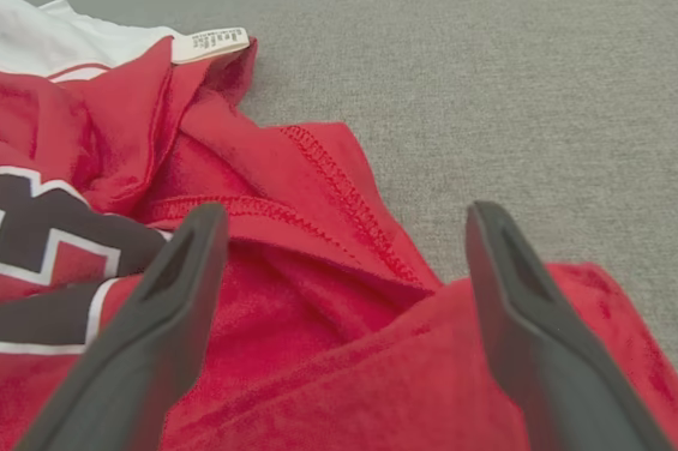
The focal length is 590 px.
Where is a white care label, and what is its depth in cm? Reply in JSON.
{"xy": [195, 47], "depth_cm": 23.6}
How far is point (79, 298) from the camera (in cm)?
14.9
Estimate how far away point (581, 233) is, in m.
0.173
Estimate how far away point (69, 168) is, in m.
0.177
